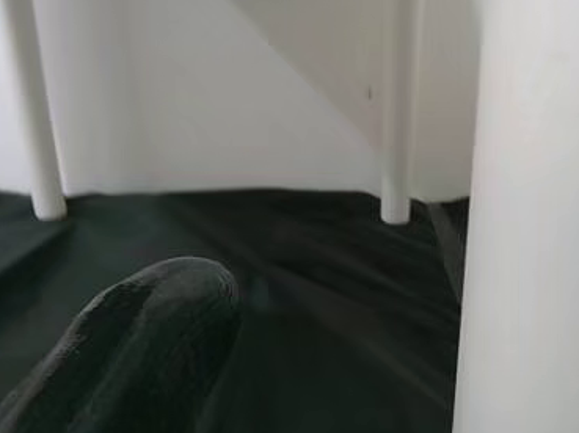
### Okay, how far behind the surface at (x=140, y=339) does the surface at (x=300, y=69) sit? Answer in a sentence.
The surface at (x=300, y=69) sits 53.0 centimetres further back.

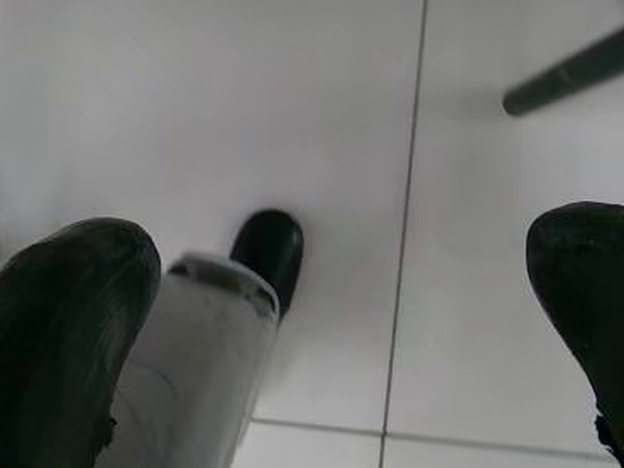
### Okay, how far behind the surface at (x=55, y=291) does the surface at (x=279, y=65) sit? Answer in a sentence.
The surface at (x=279, y=65) sits 53.0 centimetres further back.

